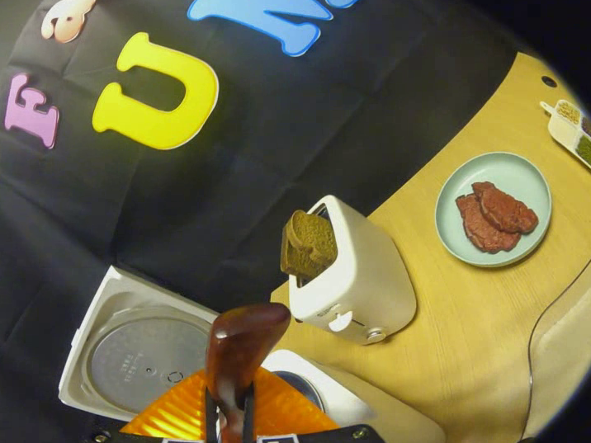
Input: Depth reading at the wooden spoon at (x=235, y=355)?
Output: 8.1cm
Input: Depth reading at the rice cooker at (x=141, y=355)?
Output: 23.0cm
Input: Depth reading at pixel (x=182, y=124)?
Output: 53.2cm
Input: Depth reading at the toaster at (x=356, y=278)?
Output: 29.0cm
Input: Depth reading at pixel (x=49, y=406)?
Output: 40.7cm
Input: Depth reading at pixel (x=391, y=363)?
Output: 32.5cm
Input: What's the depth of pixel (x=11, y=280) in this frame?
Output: 54.6cm
